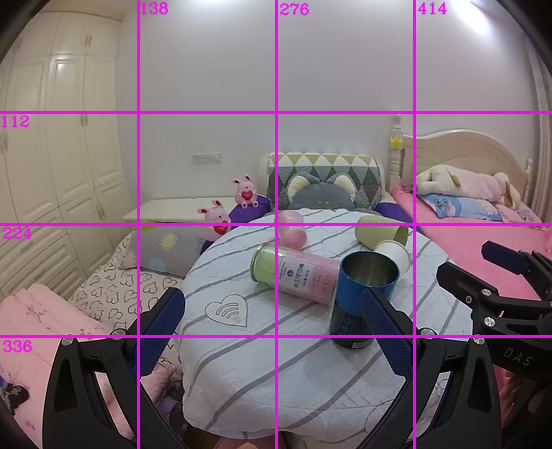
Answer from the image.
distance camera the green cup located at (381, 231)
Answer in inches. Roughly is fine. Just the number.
14

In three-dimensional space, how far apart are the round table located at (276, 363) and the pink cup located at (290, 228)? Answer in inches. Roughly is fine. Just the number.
10

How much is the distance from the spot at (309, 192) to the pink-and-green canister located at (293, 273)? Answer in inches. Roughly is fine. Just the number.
32

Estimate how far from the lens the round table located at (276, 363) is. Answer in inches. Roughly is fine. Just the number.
8

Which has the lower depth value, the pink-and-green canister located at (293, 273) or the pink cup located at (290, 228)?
pink-and-green canister

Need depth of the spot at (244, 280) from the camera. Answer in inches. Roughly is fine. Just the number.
14

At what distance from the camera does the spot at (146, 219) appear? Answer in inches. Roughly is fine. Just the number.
51

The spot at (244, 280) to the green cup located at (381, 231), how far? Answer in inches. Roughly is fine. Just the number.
11

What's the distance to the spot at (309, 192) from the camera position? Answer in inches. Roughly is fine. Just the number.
41

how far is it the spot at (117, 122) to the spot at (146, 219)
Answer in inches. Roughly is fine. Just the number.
41

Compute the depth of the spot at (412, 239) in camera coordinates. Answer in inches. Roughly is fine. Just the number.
17

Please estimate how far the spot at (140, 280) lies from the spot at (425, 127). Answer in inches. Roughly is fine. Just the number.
76

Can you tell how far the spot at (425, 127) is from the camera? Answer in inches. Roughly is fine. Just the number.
39

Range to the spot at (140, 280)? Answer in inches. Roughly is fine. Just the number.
38

